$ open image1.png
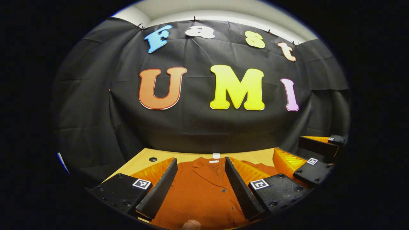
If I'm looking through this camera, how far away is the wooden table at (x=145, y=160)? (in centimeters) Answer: Approximately 48.6 cm
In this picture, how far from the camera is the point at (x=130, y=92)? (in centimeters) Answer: Approximately 54.1 cm
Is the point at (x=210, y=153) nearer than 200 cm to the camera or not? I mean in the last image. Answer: Yep
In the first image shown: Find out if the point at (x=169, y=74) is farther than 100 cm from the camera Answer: Nope
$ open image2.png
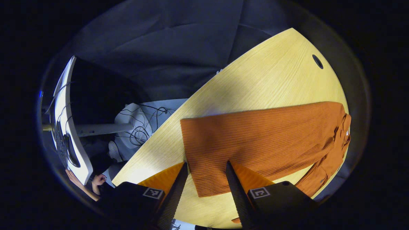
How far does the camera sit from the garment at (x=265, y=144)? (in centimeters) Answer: Approximately 13.8 cm
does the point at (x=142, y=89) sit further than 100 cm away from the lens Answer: Nope
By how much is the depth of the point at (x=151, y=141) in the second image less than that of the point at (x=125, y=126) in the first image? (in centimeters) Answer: 43.8 cm
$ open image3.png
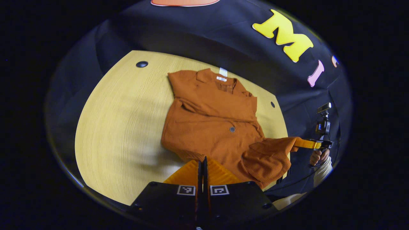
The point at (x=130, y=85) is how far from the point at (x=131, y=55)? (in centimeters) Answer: Approximately 20.6 cm
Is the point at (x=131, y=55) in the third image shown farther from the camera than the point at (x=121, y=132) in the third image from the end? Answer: Nope
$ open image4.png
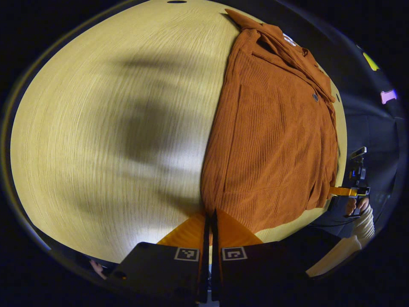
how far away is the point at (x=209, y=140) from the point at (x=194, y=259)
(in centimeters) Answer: Approximately 11.5 cm
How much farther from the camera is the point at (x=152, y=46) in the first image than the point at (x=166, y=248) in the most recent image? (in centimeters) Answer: 45.7 cm
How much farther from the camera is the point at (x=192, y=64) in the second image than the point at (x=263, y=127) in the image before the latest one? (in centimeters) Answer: 11.0 cm
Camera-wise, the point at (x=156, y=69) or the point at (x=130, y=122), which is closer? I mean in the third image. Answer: The point at (x=130, y=122)
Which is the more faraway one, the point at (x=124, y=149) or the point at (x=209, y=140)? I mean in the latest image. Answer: The point at (x=209, y=140)
